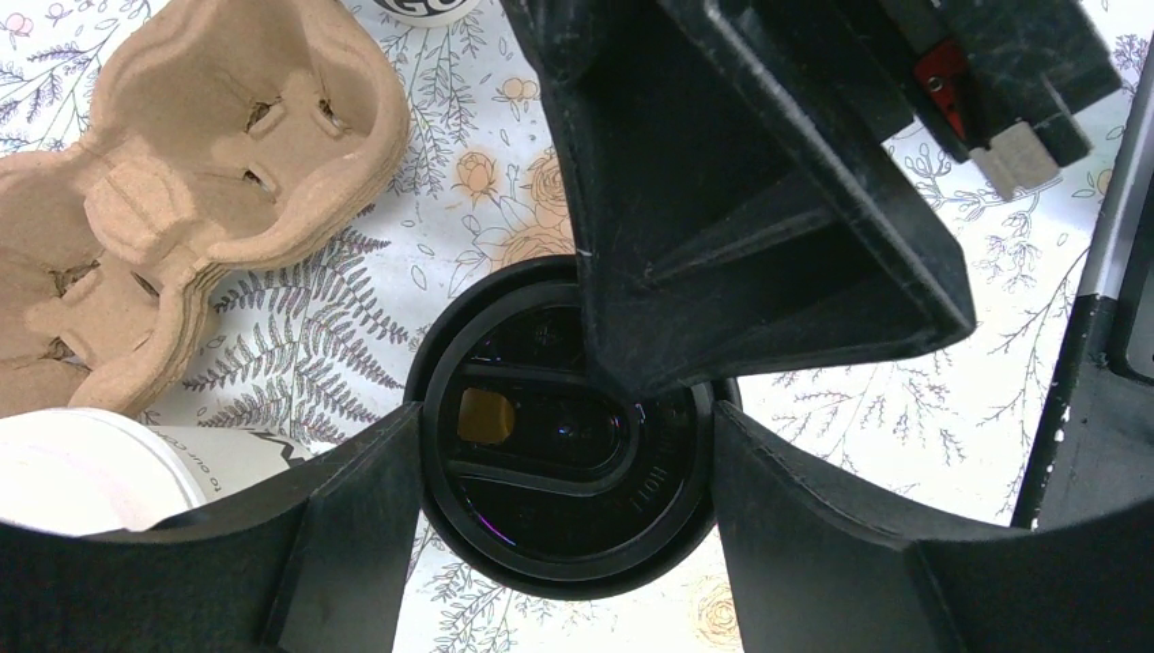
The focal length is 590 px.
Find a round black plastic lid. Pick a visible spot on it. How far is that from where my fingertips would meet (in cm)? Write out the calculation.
Where the fingertips would meet: at (571, 406), depth: about 14.9 cm
Round black plastic lid: at (570, 506), depth: about 14.0 cm
Ahead = object depth - fingertip depth = 14.0 - 14.9 = -0.9 cm
Right of the fingertips: about 0.0 cm
Down from the fingertips: about 2.3 cm
Total distance = sqrt(ahead^2 + right^2 + down^2) = sqrt((-0.9)^2 + 0.0^2 + 2.3^2) = 2.5 cm
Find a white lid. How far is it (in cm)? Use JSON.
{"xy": [94, 479], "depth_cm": 14.3}
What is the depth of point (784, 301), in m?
0.096
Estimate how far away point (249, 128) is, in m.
0.261
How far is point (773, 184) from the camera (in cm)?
8.4
